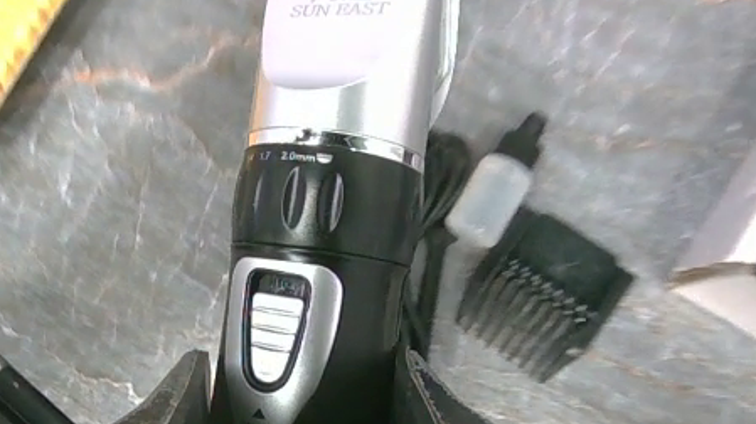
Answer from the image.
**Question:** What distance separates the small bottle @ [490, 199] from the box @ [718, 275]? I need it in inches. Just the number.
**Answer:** 3

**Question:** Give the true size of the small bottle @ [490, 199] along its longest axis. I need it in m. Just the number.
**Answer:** 0.06

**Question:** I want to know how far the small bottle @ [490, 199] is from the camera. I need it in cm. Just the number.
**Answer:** 24

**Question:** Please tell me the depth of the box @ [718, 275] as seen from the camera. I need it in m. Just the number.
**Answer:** 0.20

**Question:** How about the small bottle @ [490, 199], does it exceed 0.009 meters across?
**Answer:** yes

